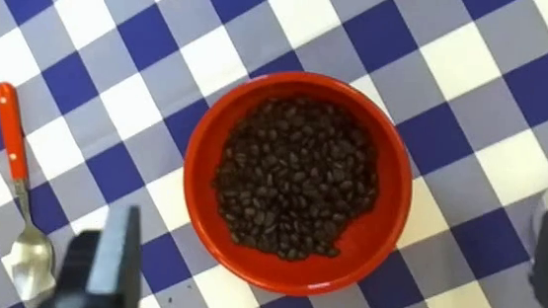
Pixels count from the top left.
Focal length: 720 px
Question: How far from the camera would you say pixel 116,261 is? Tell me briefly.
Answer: From the lens, pixel 116,261 is about 0.129 metres away.

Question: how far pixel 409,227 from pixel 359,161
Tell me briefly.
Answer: The actual distance between pixel 409,227 and pixel 359,161 is close to 0.067 metres.

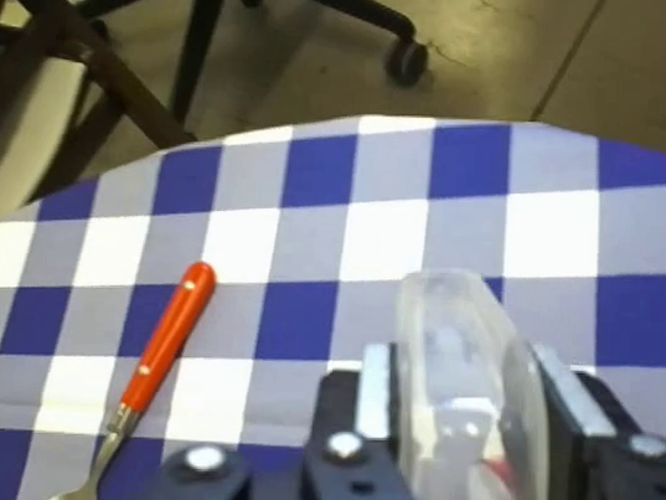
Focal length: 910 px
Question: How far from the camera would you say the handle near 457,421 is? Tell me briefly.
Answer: From the lens, the handle near 457,421 is about 0.137 metres away.

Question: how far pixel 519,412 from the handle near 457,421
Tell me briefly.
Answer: The actual distance between pixel 519,412 and the handle near 457,421 is close to 0.012 metres.

